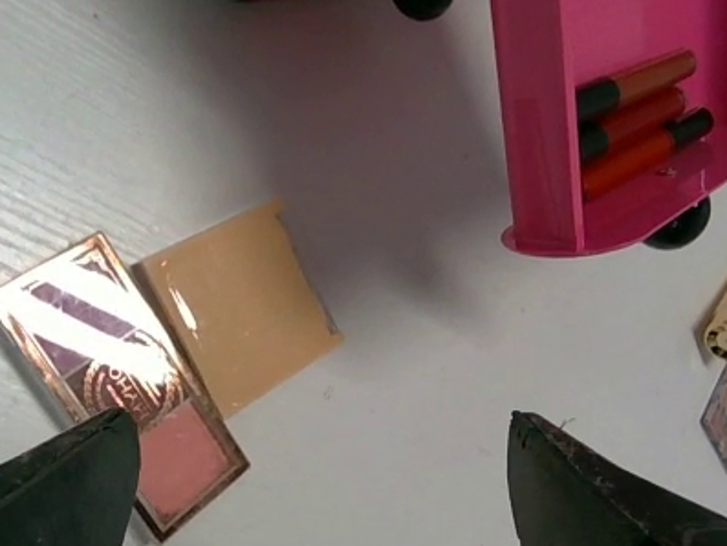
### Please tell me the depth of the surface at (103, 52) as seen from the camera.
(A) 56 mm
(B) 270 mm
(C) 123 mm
B

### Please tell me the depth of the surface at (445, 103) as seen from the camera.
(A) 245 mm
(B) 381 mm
B

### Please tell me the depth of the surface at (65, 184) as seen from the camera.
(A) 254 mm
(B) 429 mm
A

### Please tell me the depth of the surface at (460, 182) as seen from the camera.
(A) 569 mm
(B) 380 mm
B

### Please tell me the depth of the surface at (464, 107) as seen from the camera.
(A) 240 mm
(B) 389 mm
B

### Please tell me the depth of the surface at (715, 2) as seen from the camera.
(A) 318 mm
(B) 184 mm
A

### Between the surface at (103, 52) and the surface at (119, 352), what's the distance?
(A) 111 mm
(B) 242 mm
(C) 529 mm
A

